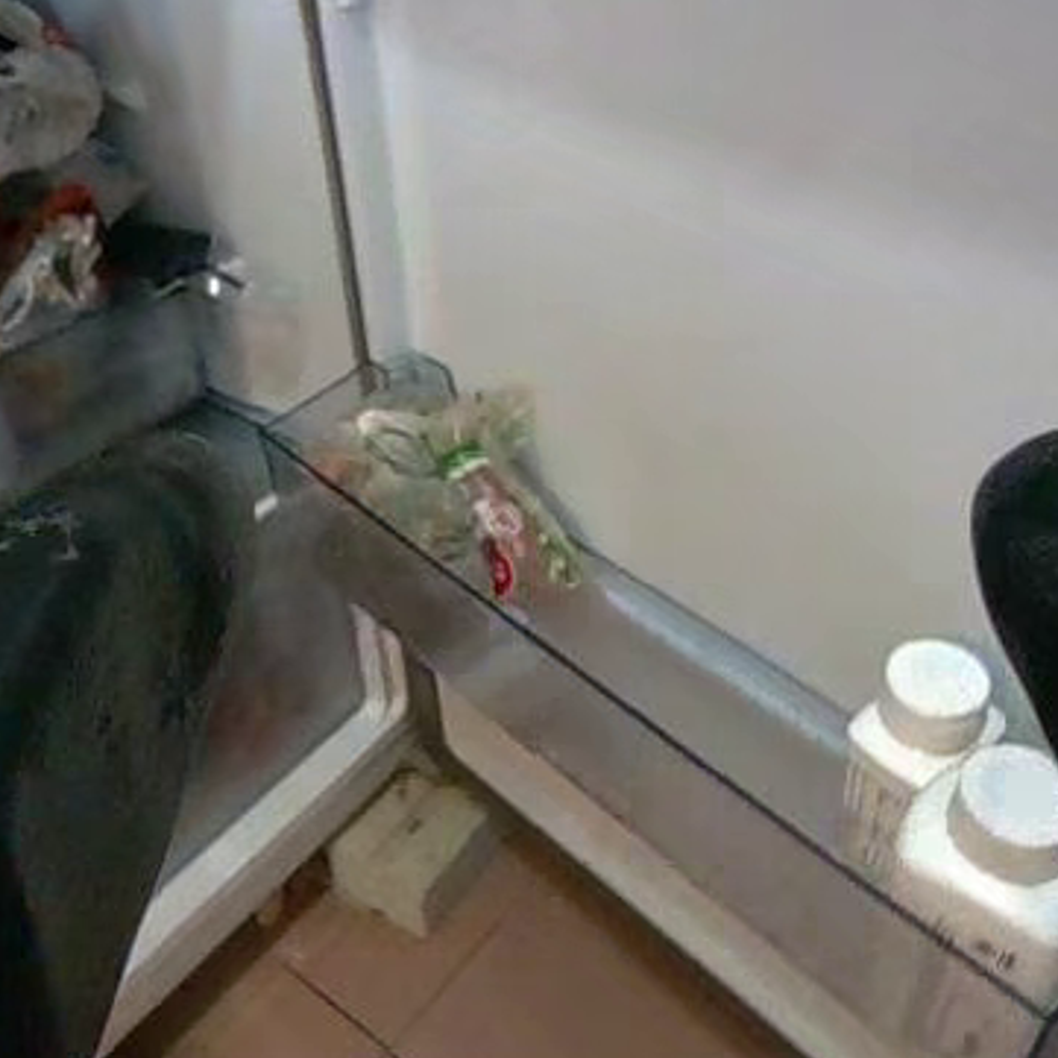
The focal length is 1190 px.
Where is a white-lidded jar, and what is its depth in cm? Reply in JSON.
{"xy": [930, 713], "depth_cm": 40.6}
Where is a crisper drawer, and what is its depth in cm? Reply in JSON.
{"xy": [716, 795], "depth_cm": 45.1}
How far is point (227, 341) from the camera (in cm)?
79.0
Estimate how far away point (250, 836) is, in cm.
83.5
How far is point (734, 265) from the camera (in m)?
0.47
